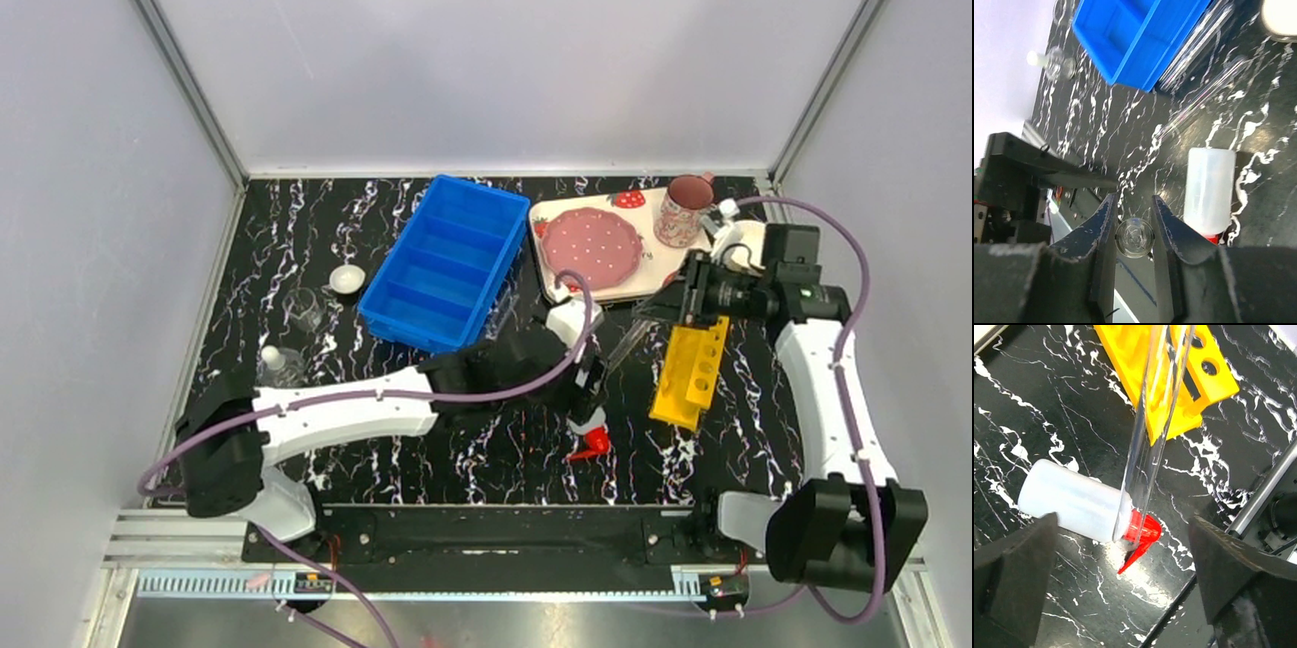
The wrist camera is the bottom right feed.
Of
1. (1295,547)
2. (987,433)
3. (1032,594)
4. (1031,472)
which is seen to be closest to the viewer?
(1032,594)

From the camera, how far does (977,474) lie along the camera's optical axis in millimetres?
281

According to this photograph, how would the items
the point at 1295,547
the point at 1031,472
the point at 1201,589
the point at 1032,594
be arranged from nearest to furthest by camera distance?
the point at 1032,594 < the point at 1201,589 < the point at 1031,472 < the point at 1295,547

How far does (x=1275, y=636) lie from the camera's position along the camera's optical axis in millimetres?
71

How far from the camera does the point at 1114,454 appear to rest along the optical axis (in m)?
0.327

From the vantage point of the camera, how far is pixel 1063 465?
30.8 centimetres

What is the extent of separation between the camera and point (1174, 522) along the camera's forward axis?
0.334 meters

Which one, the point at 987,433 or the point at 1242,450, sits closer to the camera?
the point at 987,433

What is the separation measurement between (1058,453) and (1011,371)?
0.376 feet

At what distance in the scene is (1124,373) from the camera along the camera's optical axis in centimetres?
33.4

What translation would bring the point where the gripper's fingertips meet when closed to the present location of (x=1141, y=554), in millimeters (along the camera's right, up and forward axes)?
(13, -56, 147)

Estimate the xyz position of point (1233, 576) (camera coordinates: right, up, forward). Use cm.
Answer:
(3.5, -3.2, 9.3)

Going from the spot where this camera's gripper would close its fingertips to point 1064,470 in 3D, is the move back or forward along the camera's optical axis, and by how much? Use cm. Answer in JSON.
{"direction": "forward", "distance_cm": 11.4}

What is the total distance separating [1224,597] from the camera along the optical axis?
101mm

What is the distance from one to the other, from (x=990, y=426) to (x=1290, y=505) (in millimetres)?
373

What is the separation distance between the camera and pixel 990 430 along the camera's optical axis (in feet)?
0.957

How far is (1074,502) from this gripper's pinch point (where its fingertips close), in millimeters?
120

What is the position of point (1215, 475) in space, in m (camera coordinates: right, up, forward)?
(0.108, 0.014, 0.361)

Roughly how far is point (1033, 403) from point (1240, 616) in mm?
307

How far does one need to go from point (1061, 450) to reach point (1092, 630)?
8.17 inches

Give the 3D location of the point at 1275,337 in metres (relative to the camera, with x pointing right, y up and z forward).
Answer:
(0.228, 0.244, 0.434)

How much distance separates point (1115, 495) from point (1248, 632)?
0.199 metres

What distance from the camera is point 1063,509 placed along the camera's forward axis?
252 mm

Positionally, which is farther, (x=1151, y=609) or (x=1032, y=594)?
(x=1151, y=609)

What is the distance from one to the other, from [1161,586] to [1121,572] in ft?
0.175

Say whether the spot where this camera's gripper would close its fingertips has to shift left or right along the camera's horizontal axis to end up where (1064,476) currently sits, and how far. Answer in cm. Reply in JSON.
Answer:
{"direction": "left", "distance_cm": 6.3}

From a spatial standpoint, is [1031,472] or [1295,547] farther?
[1295,547]
